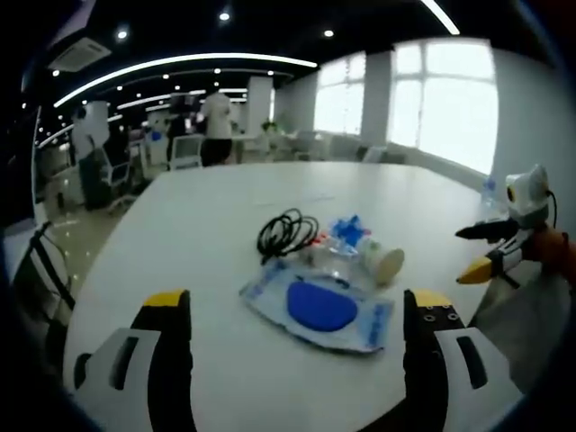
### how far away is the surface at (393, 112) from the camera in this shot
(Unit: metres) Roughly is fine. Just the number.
2.34

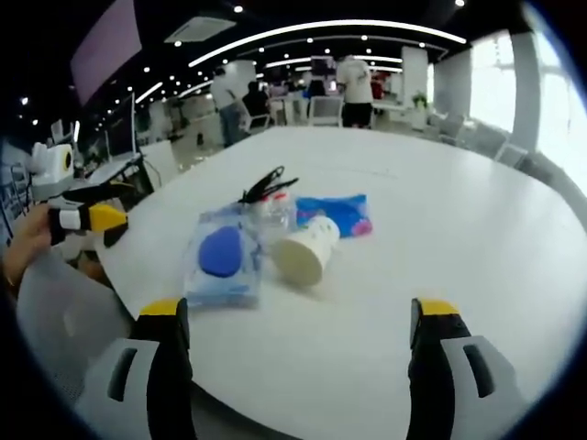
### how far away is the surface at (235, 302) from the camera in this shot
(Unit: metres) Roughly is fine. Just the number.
0.22

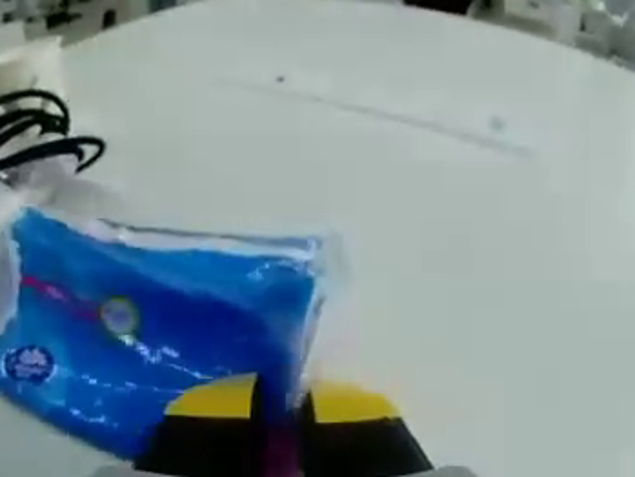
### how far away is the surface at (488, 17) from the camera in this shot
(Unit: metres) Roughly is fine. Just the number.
2.13

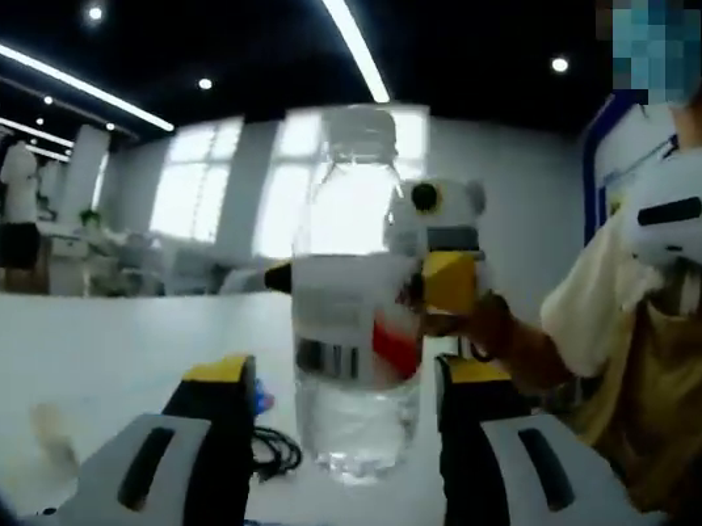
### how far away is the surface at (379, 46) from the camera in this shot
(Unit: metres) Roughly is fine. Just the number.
1.88

